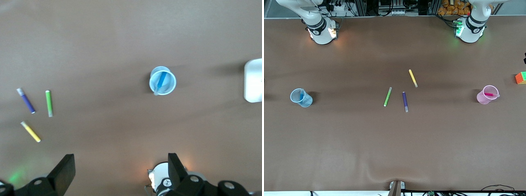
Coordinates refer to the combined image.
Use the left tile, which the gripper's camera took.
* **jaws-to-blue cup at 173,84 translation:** 16.2 cm to the right, 6.4 cm up and 40.4 cm forward
